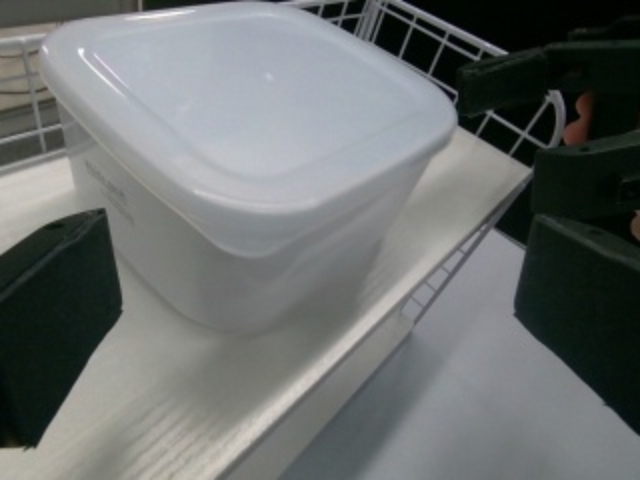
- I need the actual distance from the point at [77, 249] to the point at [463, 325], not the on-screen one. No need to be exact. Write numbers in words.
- Four hundred thirty-five millimetres.
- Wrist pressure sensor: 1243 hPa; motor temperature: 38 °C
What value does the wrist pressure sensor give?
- The wrist pressure sensor reads 1243 hPa.
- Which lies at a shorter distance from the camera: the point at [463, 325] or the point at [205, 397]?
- The point at [205, 397].
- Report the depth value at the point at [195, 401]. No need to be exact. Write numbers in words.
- One hundred thirty-five millimetres.
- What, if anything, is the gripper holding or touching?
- Nothing that can be seen
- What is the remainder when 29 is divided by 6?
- The remainder is 5.
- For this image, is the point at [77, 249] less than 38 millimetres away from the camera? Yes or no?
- No.
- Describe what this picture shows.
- A white lidded plastic container sits on a pale wood-grain surface beside white wire mesh, with dark gripper fingers at the edges of the view.
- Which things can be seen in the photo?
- White lidded container, pale wood-grain surface, white wire mesh, dark gripper fingers
